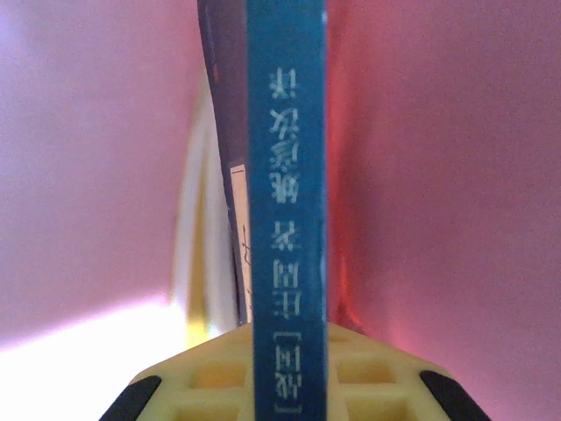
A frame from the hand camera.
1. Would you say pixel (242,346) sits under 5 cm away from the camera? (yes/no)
no
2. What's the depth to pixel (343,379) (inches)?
~2.8 in
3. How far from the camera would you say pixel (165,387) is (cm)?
~6.0 cm
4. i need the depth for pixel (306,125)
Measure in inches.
~1.8 in
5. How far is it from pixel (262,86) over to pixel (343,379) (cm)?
~5.9 cm
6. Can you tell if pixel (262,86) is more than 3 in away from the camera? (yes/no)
no
